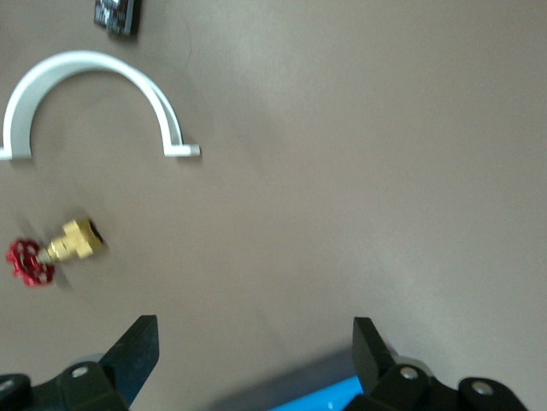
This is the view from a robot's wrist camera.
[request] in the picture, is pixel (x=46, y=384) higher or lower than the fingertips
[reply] Lower.
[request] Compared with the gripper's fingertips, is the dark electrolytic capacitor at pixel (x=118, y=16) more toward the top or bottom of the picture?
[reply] Top.
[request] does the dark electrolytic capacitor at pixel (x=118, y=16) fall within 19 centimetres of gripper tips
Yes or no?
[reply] No.
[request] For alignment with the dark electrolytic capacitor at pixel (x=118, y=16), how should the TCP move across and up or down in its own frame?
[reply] Left by 12.6 centimetres, up by 21.7 centimetres.
